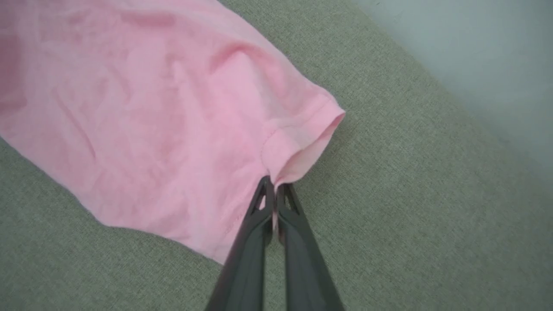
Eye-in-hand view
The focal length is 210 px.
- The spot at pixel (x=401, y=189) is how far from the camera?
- 17.9 centimeters
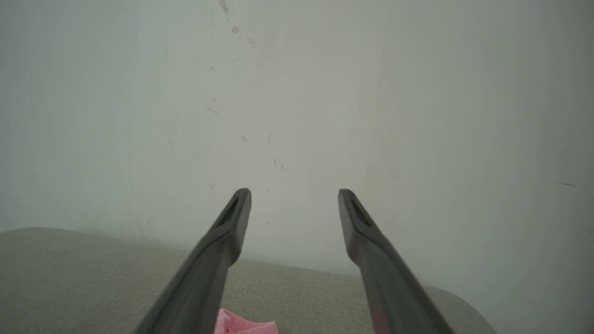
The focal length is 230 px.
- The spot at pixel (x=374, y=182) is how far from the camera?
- 53.1 centimeters
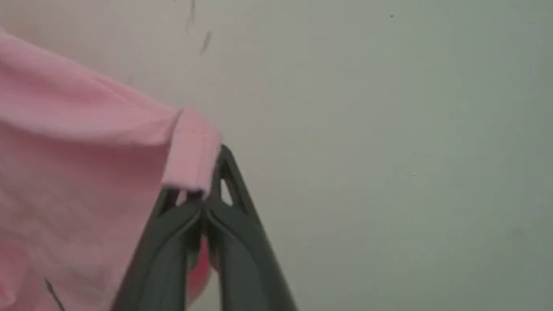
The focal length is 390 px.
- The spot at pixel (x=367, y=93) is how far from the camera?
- 21.1 centimeters
